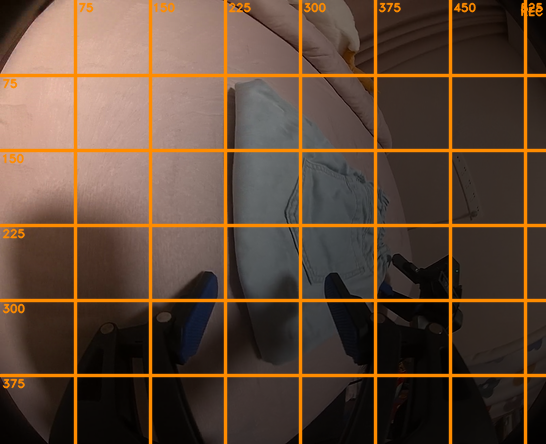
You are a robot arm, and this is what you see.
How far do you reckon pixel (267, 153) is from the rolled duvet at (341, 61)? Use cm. approximately 58.8 cm
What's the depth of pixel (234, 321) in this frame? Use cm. approximately 11.5 cm
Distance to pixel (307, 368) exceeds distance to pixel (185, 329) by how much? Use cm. approximately 8.3 cm
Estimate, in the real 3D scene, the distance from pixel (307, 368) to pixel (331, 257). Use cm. approximately 10.2 cm
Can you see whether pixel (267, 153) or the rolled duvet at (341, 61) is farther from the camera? the rolled duvet at (341, 61)
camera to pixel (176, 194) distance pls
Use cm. approximately 10.7 cm
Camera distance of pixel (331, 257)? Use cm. approximately 17.5 cm
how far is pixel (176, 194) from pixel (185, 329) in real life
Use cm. approximately 7.1 cm
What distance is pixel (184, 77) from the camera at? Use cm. approximately 13.0 cm
